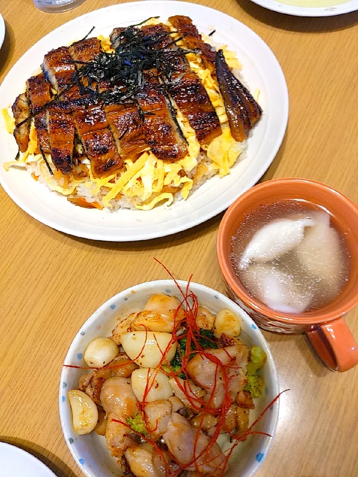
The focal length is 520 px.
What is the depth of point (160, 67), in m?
0.440
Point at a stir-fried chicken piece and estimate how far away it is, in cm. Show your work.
Position in the image: (118, 411)
Edges: (117, 377), (119, 456)
Span in the image = √((119 − 117)² + (456 − 377)²) = 79 px
Real span ≈ 4.8 cm
Depth = focal length × real span ÷ span in the image = 520 × 4.8 ÷ 79 = 31.6 cm
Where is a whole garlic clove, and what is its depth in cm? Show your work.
Position in the image: (82, 411)
Edges: (76, 389), (89, 433)
Span in the image = √((89 − 76)² + (433 − 389)²) = 46 px
Real span ≈ 2.8 cm
Depth = focal length × real span ÷ span in the image = 520 × 2.8 ÷ 46 = 31.7 cm
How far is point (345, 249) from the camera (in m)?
0.333
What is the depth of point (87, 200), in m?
0.428
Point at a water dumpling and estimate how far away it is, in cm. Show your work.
Position in the image: (322, 252)
Edges: (315, 217), (332, 294)
Span in the image = √((332 − 315)² + (294 − 217)²) = 79 px
Real span ≈ 5.2 cm
Depth = focal length × real span ÷ span in the image = 520 × 5.2 ÷ 79 = 34.2 cm
